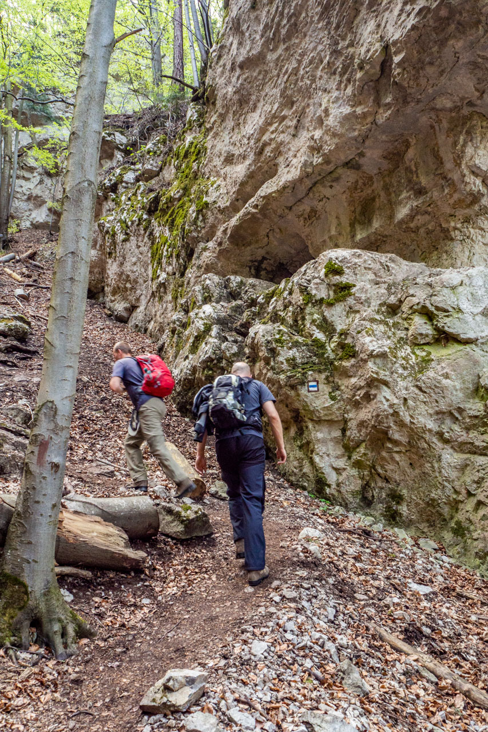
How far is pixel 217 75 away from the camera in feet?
37.6

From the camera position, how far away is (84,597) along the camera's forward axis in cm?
332

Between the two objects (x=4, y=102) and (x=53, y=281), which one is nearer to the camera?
(x=53, y=281)

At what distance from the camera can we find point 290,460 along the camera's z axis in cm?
686

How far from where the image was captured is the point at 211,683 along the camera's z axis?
8.19 feet

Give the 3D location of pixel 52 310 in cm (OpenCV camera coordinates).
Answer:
(-135, -39, 297)

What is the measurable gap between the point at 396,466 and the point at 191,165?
10.7 meters

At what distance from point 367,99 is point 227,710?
7.93m

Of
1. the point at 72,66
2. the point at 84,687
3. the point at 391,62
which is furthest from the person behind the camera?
the point at 72,66

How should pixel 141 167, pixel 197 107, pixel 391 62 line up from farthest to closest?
1. pixel 141 167
2. pixel 197 107
3. pixel 391 62

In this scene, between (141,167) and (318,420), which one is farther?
(141,167)

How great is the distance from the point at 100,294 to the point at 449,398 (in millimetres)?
14954

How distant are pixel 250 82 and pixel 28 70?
11998mm

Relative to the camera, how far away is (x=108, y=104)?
2381 cm

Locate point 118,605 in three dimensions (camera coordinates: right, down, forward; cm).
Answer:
(-100, 192, 339)

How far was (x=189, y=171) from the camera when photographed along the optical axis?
41.8 feet

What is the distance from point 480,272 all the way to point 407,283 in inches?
38.7

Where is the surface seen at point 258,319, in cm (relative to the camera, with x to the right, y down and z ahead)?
(30, -95, 859)

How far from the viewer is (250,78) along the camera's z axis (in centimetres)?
991

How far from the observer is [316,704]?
8.15ft

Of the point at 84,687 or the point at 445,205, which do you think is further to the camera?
the point at 445,205

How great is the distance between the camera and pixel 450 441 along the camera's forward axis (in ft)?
17.4

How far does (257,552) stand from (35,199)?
26.4 metres
